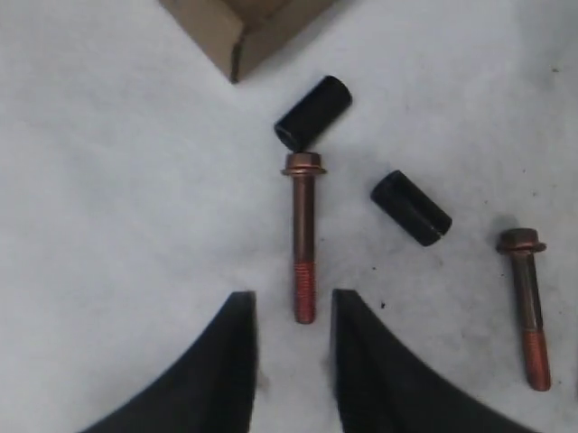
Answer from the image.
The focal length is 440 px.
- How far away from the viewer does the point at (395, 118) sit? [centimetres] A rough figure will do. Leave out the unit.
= 22
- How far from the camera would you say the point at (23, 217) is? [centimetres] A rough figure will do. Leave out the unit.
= 19
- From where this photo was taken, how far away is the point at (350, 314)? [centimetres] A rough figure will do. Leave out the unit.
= 10
